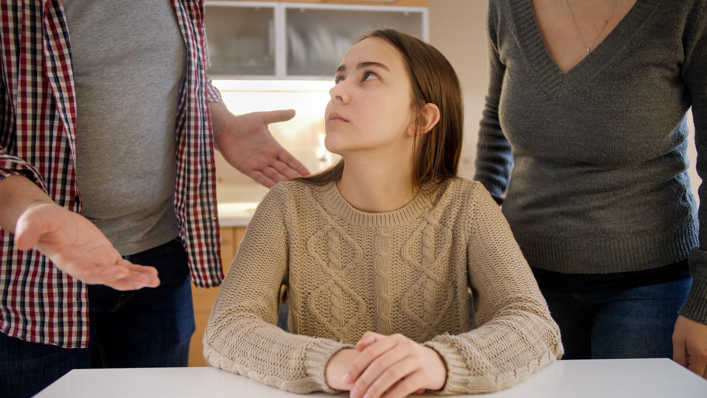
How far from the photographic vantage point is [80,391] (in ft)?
2.26

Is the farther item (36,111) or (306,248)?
(306,248)

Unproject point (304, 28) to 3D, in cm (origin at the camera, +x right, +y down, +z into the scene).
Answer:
(-25, -86, 263)

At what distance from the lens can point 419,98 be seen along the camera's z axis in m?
1.11

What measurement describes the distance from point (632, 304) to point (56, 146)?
3.55ft

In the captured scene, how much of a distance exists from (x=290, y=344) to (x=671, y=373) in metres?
0.55

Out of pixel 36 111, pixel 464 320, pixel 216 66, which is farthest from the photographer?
pixel 216 66

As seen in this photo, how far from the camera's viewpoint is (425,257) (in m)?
1.02

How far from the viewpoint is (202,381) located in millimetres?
731

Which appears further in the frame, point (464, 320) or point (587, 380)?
point (464, 320)

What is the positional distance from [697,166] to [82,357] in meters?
1.20

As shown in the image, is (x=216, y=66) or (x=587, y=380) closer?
(x=587, y=380)

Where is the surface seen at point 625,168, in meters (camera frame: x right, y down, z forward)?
(0.53, -0.06, 1.01)

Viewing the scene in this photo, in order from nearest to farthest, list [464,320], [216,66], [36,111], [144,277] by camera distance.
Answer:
[144,277] < [36,111] < [464,320] < [216,66]

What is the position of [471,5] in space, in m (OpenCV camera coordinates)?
(0.69, -1.13, 3.04)

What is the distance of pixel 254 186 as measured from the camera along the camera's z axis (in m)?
2.94

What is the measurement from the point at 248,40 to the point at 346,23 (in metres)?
0.51

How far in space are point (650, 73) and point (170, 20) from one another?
921 mm

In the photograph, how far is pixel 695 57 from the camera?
917mm

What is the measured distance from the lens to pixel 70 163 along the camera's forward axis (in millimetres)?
876

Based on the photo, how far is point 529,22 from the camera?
43.5 inches

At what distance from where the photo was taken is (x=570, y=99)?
1.04 metres

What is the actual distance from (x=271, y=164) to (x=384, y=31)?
39 cm
